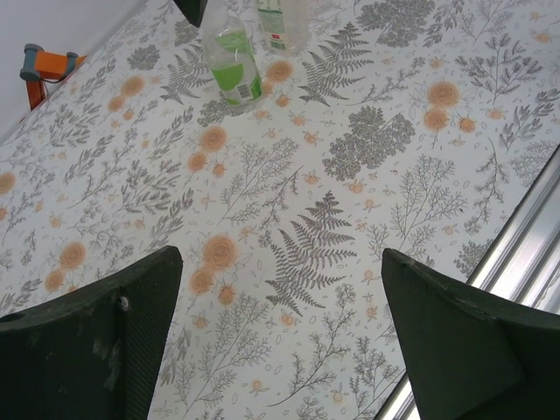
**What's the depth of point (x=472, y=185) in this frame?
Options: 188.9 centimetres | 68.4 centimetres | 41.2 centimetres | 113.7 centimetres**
41.2 centimetres

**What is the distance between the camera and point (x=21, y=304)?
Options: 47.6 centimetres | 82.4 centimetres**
47.6 centimetres

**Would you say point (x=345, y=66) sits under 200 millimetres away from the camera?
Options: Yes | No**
No

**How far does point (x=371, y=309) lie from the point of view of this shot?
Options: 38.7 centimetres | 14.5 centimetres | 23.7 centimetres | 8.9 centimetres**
38.7 centimetres

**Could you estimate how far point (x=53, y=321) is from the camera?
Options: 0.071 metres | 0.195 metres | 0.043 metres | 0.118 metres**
0.071 metres

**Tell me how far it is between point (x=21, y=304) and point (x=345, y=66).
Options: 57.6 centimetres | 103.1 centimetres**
57.6 centimetres

